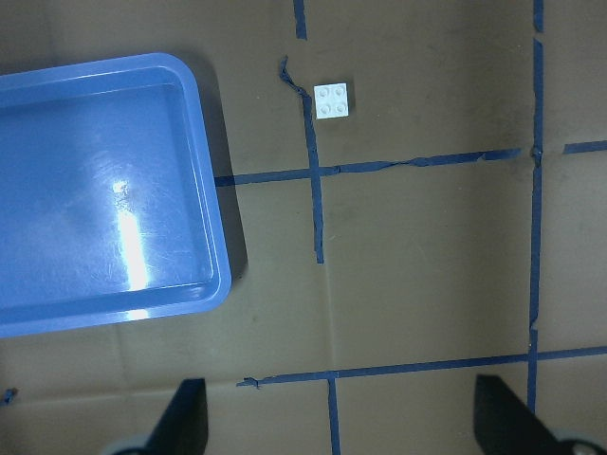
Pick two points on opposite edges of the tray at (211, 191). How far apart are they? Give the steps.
Actual size: about 26.6 cm
Edges: (82, 63), (118, 322)
Size in pixels = sqrt((118 - 82)^2 + (322 - 63)^2) = 261 px
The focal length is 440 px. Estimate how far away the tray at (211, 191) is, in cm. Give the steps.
Distance from the camera = focal length * actual size / size in pixels = 440 * 26.6 / 261 = 44.8 cm
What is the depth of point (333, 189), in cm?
47.3
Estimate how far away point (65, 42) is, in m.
0.441
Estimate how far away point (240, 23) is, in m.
0.437
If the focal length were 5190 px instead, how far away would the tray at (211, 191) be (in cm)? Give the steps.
Distance from the camera = focal length * actual size / size in pixels = 5190 * 26.6 / 261 = 528.9 cm
